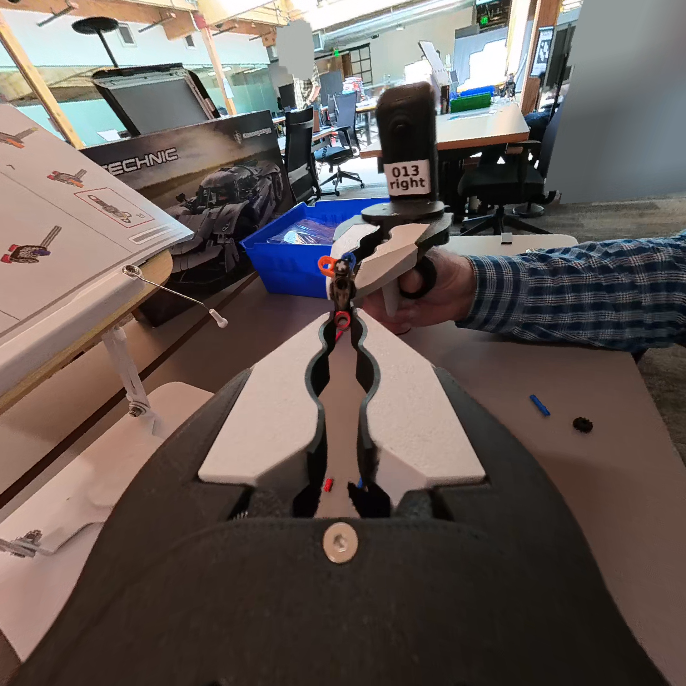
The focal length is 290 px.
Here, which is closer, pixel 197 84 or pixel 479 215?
pixel 197 84

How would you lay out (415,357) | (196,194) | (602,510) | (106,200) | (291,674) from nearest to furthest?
1. (291,674)
2. (415,357)
3. (602,510)
4. (106,200)
5. (196,194)

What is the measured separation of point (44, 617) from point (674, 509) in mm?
463

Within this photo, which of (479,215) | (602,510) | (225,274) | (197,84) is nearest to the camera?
(602,510)

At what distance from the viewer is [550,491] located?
6.1cm

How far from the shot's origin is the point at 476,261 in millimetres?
304

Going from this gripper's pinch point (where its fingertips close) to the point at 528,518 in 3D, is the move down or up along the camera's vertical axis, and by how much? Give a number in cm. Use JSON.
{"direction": "down", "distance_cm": 5.0}

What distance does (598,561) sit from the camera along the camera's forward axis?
190 mm

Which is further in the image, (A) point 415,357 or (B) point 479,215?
(B) point 479,215

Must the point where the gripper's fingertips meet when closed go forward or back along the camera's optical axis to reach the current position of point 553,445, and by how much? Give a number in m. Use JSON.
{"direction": "forward", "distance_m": 0.099}

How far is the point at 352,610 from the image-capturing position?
1.65 inches

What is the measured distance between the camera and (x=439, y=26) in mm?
4868

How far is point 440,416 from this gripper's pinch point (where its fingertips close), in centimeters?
8.6

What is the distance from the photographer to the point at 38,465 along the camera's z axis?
12.82 inches

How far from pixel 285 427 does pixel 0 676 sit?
32.0cm

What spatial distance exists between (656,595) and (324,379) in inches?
9.83

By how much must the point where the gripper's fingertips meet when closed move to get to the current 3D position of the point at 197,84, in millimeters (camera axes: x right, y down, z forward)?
(-356, -615, 549)

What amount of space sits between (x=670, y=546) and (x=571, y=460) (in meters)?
0.067

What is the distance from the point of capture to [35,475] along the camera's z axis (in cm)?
31.5

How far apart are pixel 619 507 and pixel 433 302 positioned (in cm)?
20.9

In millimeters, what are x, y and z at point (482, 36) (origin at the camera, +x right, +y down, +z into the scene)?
(2096, -4585, 4312)

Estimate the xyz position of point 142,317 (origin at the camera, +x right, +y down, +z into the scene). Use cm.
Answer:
(-35.2, -4.5, 50.5)

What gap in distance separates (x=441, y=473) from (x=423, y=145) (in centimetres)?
25.5

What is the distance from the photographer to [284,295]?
529mm

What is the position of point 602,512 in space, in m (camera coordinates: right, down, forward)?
(0.189, 0.123, 0.209)

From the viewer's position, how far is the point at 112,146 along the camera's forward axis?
397mm

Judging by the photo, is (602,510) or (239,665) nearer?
(239,665)
